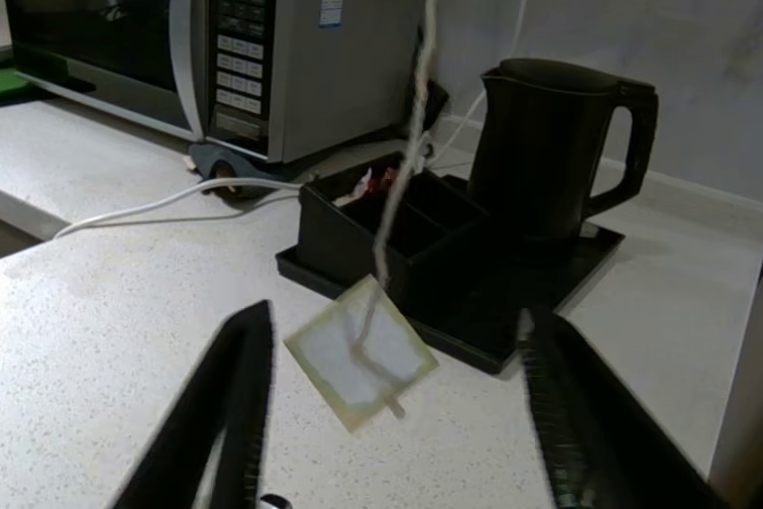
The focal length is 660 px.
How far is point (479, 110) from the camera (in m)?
0.941
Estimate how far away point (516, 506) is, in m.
0.420
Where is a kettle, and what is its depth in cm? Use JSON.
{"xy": [554, 99], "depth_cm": 59.9}
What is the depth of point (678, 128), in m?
0.865
